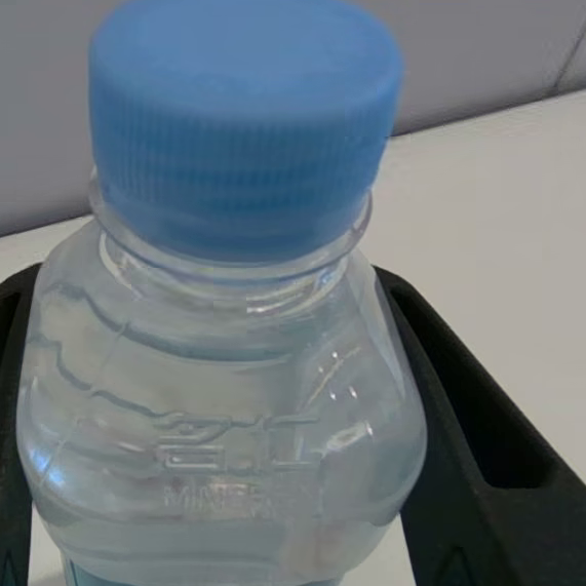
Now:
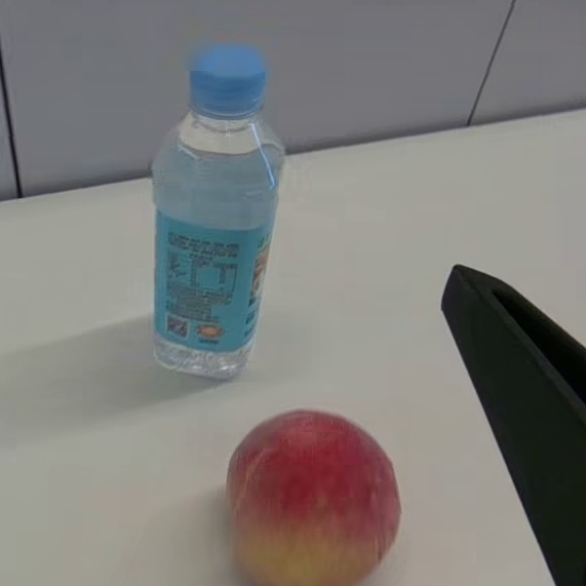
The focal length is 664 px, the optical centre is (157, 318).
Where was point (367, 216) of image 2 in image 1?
[430, 276]
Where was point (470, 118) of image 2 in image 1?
[559, 80]
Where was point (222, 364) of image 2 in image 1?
out of view
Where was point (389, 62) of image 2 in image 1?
[454, 3]
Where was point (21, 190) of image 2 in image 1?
out of view
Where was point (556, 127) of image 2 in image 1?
out of view
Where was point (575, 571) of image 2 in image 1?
on the gripper
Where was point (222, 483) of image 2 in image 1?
out of view
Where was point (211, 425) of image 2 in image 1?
out of view
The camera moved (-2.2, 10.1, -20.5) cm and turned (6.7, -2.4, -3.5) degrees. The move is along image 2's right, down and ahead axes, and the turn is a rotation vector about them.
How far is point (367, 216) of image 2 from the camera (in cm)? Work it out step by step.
Same point in image 1: (430, 276)
Lens distortion: small
Corrected for the turn = (430, 276) rotated by (-6.7, 2.4, 3.5) degrees = (463, 372)
Shift in y = 372 − 216 = 156 px
Pixels from centre = 372 − 318 = 54 px
Depth = (focal length × move down − pixels from centre × move ahead) ÷ shift = (664 × 10.1 − 54 × (-20.5)) ÷ 156 = (6706.4 − (-1107)) ÷ 156 = 7813.4 ÷ 156 = 50.1 cm
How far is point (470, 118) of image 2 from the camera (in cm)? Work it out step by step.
Same point in image 1: (559, 80)
Lens distortion: small
Corrected for the turn = (559, 80) rotated by (-6.7, 2.4, 3.5) degrees = (596, 185)
Shift in x = 596 − 470 = 126 px
Pixels from centre = 596 − 157 = 439 px
Depth = (focal length × move right − pixels from centre × move ahead) ÷ shift = (664 × (-2.2) − 439 × (-20.5)) ÷ 126 = (-1460.8 − (-8999.5)) ÷ 126 = 7538.7 ÷ 126 = 59.8 cm
